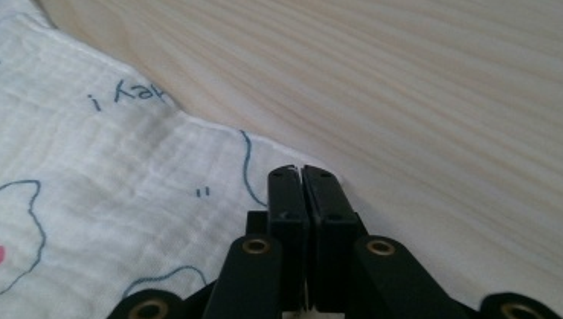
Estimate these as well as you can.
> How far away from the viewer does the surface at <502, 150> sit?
127 mm
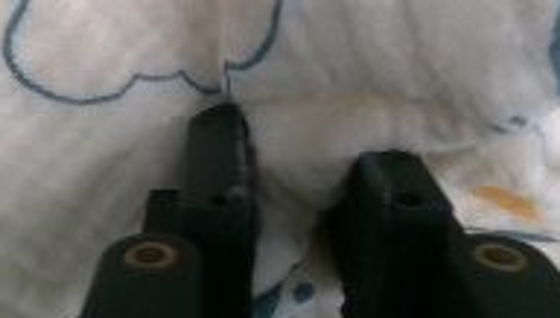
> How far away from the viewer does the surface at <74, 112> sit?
91 mm
